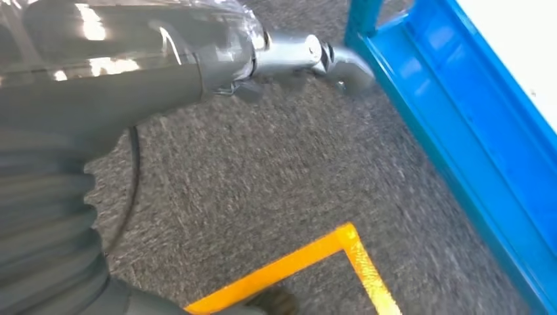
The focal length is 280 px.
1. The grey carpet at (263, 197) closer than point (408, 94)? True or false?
False
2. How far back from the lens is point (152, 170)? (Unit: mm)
231 mm
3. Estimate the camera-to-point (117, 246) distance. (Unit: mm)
223 mm
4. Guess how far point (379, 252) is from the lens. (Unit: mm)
216 mm
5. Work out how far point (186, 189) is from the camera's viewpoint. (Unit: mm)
228 mm
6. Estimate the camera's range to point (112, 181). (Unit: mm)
231 mm
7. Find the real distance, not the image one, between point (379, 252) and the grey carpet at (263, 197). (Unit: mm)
99 mm
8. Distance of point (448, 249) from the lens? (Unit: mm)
215 mm
